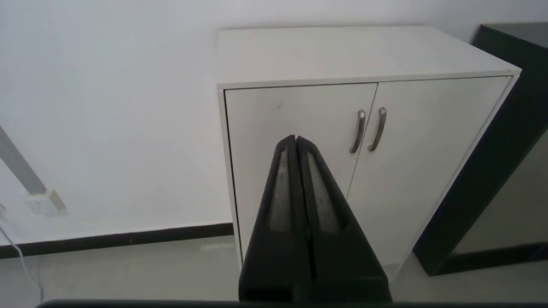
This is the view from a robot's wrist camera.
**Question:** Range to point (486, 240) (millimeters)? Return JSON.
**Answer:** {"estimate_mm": 867}

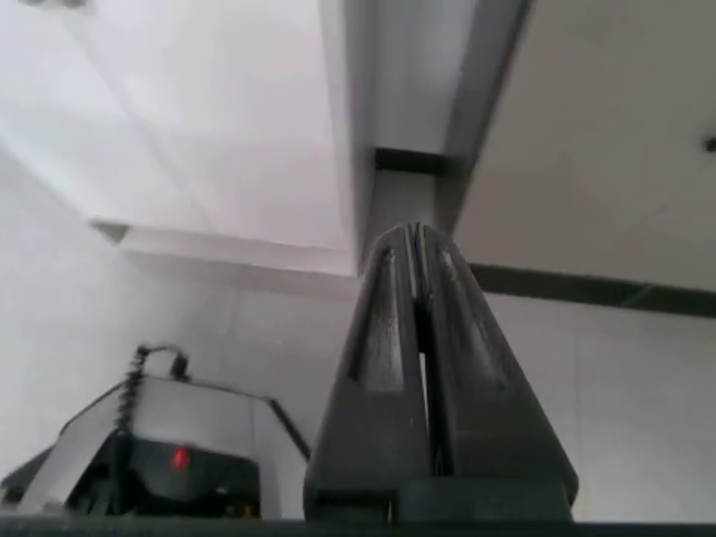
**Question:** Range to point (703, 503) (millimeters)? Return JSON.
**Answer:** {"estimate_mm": 1028}

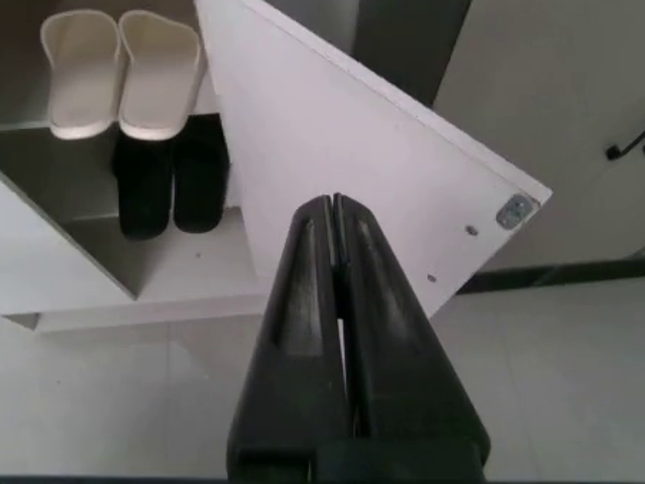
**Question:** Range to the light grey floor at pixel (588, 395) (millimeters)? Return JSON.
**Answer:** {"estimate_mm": 1107}

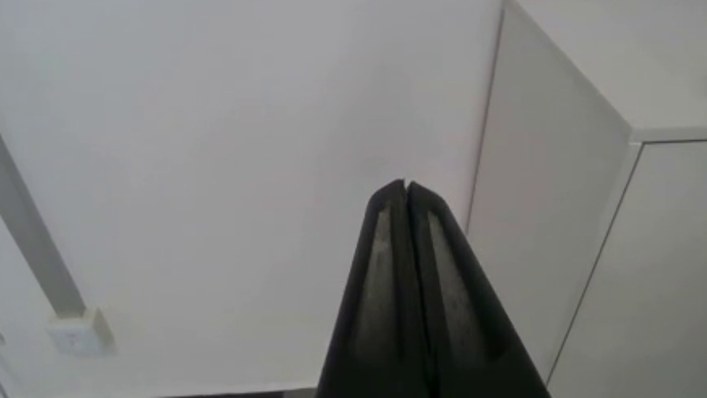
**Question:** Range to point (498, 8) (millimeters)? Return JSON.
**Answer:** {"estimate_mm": 547}

